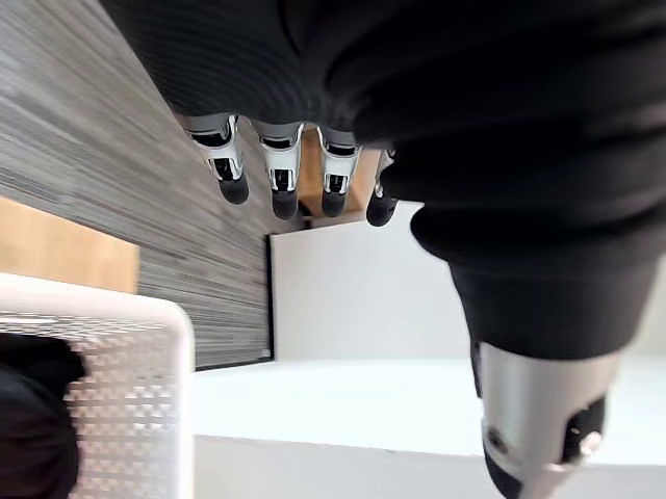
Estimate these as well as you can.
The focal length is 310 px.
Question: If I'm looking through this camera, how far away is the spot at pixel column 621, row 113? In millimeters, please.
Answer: 38 mm

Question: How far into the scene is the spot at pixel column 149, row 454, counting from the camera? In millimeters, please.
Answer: 269 mm

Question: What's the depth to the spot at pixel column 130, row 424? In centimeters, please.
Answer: 27.8 cm

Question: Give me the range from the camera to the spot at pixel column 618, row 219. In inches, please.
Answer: 1.8 in

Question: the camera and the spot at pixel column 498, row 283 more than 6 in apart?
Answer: no

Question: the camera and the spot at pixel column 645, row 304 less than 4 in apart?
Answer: yes

